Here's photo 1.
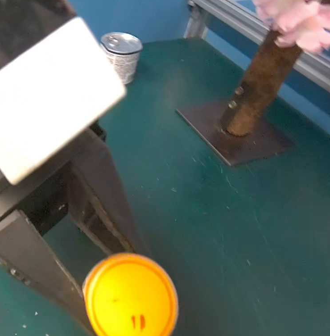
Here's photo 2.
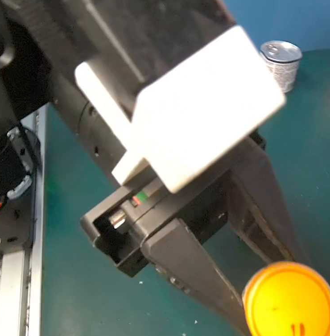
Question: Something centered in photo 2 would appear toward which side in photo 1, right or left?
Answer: Left

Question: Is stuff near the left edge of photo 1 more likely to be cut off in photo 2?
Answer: No

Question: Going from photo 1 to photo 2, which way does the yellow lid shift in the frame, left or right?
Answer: Right

